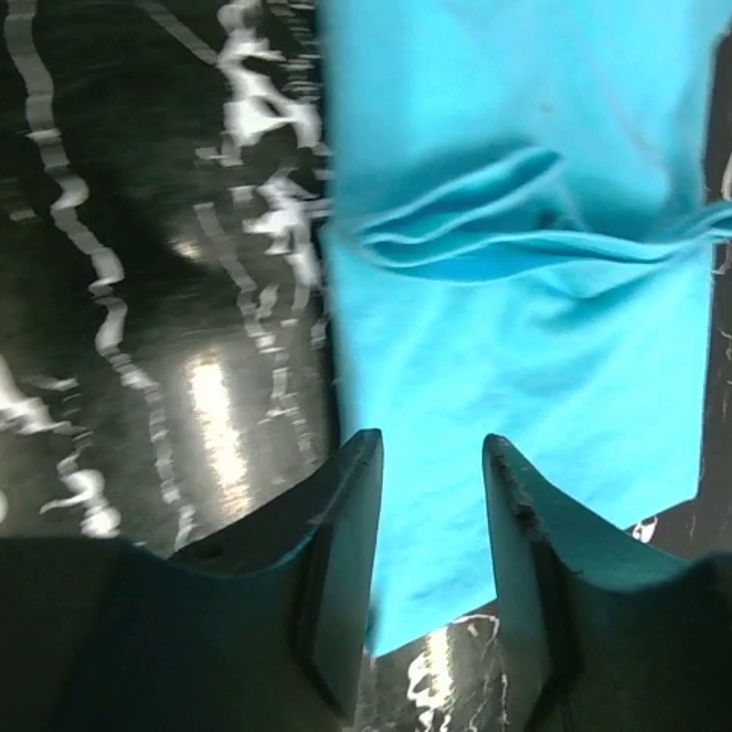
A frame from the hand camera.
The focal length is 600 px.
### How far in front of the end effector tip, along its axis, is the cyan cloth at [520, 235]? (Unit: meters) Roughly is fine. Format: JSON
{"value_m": 0.10}

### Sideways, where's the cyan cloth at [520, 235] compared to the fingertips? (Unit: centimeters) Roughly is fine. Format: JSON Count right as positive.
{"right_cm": 3}

